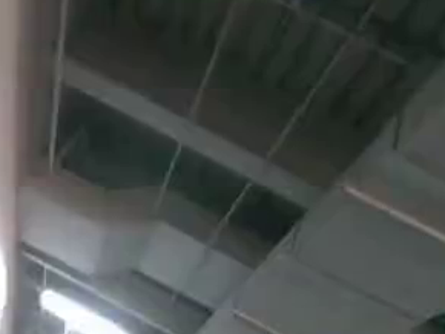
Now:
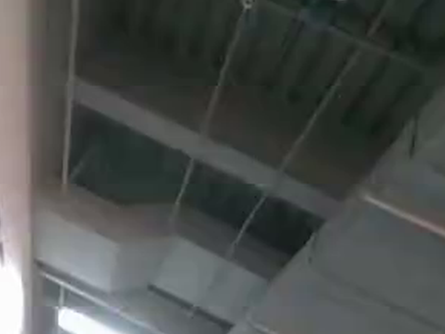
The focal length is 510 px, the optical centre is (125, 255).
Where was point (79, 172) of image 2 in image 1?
[65, 154]
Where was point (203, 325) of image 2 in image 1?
[184, 310]
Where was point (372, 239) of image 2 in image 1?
[352, 230]
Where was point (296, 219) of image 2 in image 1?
[280, 209]
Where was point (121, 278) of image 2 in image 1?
[105, 261]
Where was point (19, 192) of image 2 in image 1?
[4, 172]
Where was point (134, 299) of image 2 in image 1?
[117, 283]
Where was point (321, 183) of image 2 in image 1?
[305, 173]
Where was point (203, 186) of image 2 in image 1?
[189, 172]
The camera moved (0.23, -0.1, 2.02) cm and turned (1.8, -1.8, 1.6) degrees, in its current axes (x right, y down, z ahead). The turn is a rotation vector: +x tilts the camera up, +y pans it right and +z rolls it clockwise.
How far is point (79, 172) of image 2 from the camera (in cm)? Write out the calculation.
Same point in image 1: (65, 154)
Lens distortion: small
Corrected for the turn = (65, 154) rotated by (-1.8, 1.8, -1.6) degrees = (79, 172)
Shift in x = 79 - 79 = 0 px, too small to triangulate
Depth by eye ~ 524.7 cm
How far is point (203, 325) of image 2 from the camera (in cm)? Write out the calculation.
Same point in image 1: (184, 310)
Lens distortion: small
Corrected for the turn = (184, 310) rotated by (-1.8, 1.8, -1.6) degrees = (202, 325)
Shift in x = 202 - 203 = -1 px, too small to triangulate
Depth by eye ~ 648.2 cm
